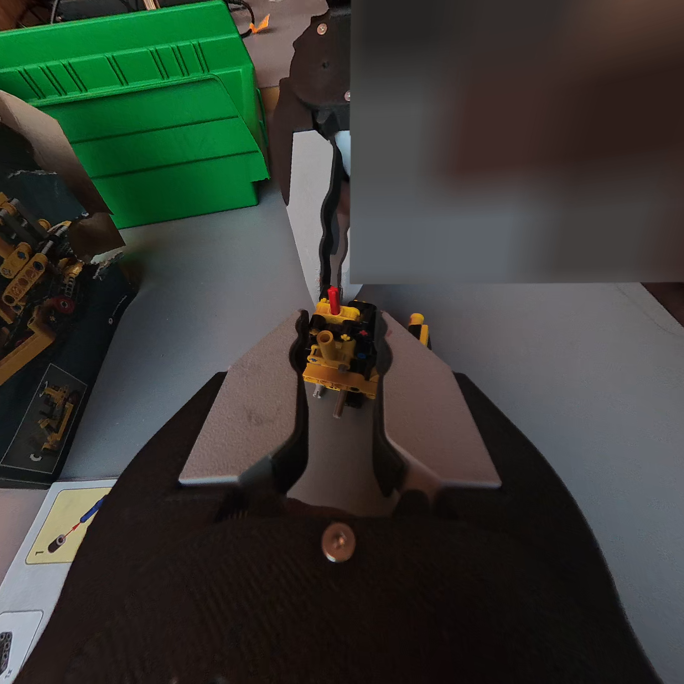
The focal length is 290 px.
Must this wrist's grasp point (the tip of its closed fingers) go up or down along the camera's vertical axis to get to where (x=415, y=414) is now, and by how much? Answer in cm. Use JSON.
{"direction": "down", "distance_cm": 3.5}

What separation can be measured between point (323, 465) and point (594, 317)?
0.667 feet

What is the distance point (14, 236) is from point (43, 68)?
0.334m

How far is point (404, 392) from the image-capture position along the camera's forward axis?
0.282 ft

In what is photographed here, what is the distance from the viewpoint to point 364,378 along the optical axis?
145mm

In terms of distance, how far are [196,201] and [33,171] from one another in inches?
5.24

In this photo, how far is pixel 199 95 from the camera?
197 mm

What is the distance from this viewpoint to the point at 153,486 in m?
0.062

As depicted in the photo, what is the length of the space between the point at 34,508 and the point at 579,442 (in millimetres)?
298

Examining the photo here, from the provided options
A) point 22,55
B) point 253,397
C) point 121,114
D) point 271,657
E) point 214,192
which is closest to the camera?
point 271,657

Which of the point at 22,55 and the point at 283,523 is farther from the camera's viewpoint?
the point at 22,55

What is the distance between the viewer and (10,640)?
124mm

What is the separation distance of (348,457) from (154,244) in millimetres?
255

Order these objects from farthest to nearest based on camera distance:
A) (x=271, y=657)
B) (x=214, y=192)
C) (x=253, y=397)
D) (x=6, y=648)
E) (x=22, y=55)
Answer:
(x=22, y=55)
(x=214, y=192)
(x=6, y=648)
(x=253, y=397)
(x=271, y=657)

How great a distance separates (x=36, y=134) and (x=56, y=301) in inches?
3.76

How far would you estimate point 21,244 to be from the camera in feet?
0.468

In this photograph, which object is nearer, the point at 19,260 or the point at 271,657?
the point at 271,657

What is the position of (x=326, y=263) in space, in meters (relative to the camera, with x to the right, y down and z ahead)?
(-0.009, -0.045, 0.165)

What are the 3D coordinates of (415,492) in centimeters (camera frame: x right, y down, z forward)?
(1.5, 3.2, 6.0)

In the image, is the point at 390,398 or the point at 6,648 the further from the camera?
the point at 6,648

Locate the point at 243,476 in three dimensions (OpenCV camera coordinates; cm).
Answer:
(-2.2, 3.0, 6.4)

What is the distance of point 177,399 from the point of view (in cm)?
18.4

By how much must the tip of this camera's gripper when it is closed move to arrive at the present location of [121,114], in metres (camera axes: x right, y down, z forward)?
(-0.151, -0.142, 0.045)

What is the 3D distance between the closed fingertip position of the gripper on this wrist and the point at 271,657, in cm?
12.8

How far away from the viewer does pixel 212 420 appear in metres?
0.077

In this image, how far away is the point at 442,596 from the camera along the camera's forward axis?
0.044 m

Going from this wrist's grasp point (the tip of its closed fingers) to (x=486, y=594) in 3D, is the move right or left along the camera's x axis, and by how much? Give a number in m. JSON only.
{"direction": "right", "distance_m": 0.022}
